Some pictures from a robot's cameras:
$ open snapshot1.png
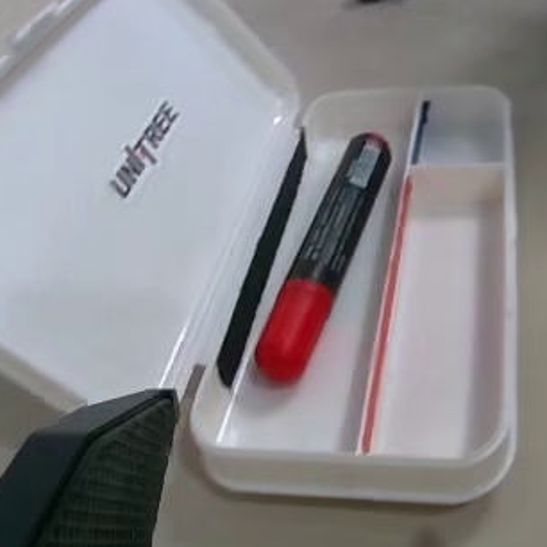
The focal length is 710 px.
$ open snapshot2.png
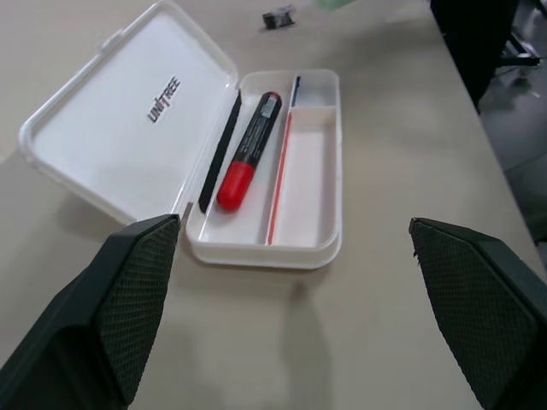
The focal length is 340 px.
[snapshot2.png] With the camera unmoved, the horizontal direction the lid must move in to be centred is right.
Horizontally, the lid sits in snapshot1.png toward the left.
